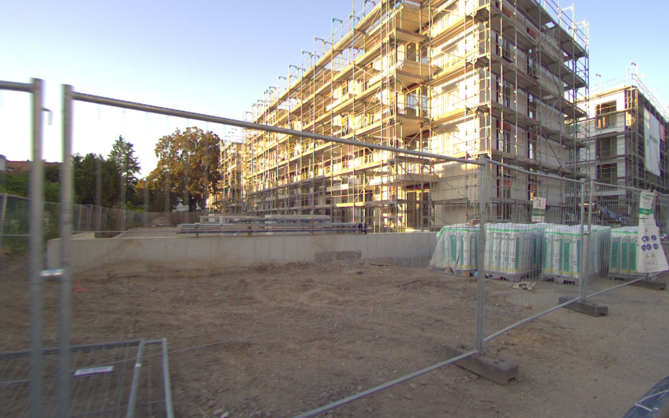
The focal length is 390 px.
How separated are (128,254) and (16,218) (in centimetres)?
1190

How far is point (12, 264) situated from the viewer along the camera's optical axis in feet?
35.6

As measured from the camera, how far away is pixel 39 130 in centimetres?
162

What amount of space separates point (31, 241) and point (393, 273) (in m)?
14.2

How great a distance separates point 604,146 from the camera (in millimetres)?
38446

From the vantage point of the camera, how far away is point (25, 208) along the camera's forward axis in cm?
1833

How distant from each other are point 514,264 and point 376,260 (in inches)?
152

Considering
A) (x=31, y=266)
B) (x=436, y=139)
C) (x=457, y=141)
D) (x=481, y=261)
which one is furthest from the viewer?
(x=436, y=139)

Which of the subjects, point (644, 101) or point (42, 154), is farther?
point (644, 101)

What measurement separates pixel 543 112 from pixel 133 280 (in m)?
23.8

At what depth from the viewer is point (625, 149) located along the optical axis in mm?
37011

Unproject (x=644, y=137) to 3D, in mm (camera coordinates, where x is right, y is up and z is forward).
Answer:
(31070, 6854, 39779)

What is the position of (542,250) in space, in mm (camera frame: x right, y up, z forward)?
(5003, -958, 9537)

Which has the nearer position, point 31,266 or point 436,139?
point 31,266

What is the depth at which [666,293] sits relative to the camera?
7364mm

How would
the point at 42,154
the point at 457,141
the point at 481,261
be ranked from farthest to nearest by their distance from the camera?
the point at 457,141
the point at 481,261
the point at 42,154

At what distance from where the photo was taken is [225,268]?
958 cm

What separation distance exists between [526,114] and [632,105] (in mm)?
24749

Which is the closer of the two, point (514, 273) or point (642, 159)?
point (514, 273)

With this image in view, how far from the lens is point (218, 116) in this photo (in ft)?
7.01

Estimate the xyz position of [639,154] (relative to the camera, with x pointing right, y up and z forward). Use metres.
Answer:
(28.55, 4.88, 37.11)

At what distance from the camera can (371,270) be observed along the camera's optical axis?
9809 mm

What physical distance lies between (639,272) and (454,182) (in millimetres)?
11454
